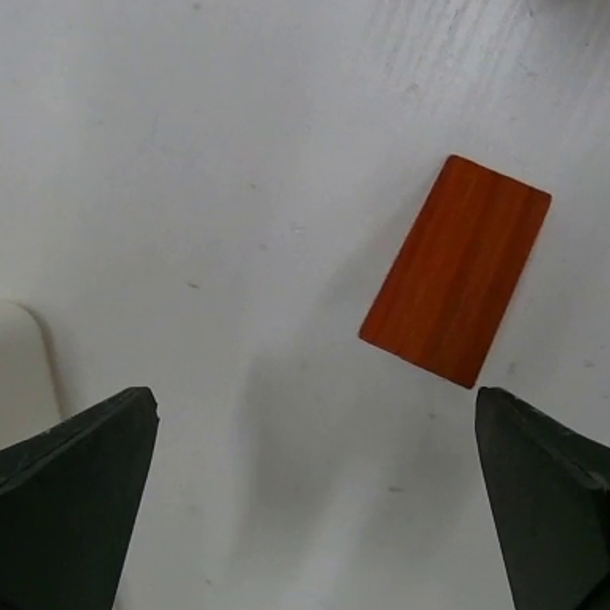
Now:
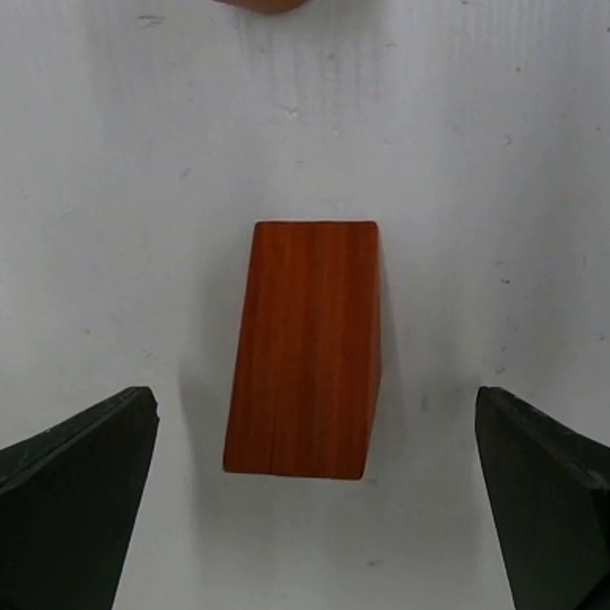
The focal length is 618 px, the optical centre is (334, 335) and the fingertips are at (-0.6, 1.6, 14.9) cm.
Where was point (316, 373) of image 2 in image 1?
[462, 292]
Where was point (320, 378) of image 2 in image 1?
[463, 297]
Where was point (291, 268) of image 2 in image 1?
[469, 203]
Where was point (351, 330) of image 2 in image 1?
[501, 271]
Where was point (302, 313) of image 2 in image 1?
[466, 241]
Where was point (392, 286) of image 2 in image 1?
[536, 256]
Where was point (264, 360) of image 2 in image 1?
[423, 265]
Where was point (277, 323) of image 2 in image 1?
[443, 240]
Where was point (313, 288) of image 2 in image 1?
[482, 226]
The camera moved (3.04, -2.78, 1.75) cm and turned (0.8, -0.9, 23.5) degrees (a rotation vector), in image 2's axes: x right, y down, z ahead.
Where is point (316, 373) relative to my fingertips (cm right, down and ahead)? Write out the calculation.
Match in image 1: (462, 292)
Lens distortion: small
With the camera's turn undone = (462, 292) rotated by (-0.8, 0.9, -23.5) degrees = (446, 251)
Disparity in x = 446 − 316 = 130 px
Pixels from centre = 446 − 334 = 112 px
Depth = (focal length × move right − pixels from centre × move ahead) ÷ disparity = (618 × 3.04 − 112 × 1.75) ÷ 130 = (1878.72 − 196) ÷ 130 = 1682.72 ÷ 130 = 12.9 cm
Right of the camera = (x − centre x) × depth ÷ focal length = (316 − 334) × 12.9 ÷ 618 = -0.4 cm
Down from the camera = (y − centre y) × depth ÷ focal length = (373 − 335) × 12.9 ÷ 618 = 0.8 cm
Offset = (right, down, depth) − fingertips = (-0.4, 0.8, 12.9) − (-0.6, 1.6, 14.9) = (0.2, -0.8, -2.0) cm
Between the fingers? no
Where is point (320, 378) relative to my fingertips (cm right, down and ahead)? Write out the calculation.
Match in image 1: (463, 297)
Lens distortion: small
With the camera's turn undone = (463, 297) rotated by (-0.8, 0.9, -23.5) degrees = (449, 255)
Disparity in x = 449 − 320 = 129 px
Pixels from centre = 449 − 334 = 115 px
Depth = (focal length × move right − pixels from centre × move ahead) ÷ disparity = (618 × 3.04 − 115 × 1.75) ÷ 129 = (1878.72 − 201.25) ÷ 129 = 1677.47 ÷ 129 = 13.0 cm
Right of the camera = (x − centre x) × depth ÷ focal length = (320 − 334) × 13.0 ÷ 618 = -0.3 cm
Down from the camera = (y − centre y) × depth ÷ focal length = (378 − 335) × 13.0 ÷ 618 = 0.9 cm
Offset = (right, down, depth) − fingertips = (-0.3, 0.9, 13.0) − (-0.6, 1.6, 14.9) = (0.3, -0.7, -1.9) cm
Between the fingers? no
